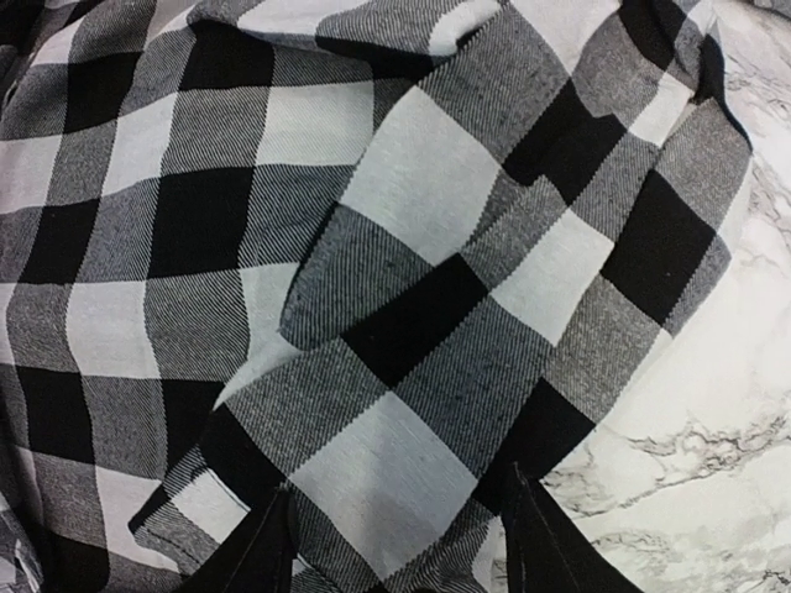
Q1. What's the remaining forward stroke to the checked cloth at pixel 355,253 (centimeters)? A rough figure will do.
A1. 5 cm

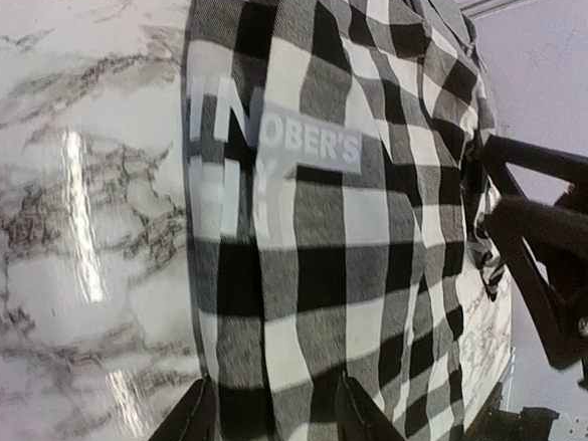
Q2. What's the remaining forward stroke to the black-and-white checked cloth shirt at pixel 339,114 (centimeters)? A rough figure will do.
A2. 14 cm

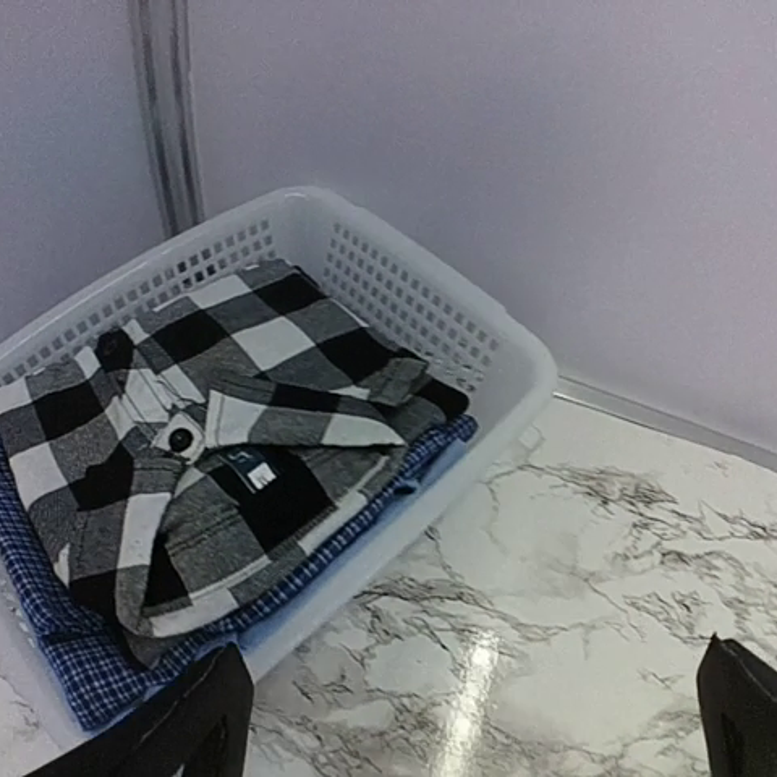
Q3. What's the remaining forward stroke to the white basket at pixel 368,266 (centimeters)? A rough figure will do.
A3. 34 cm

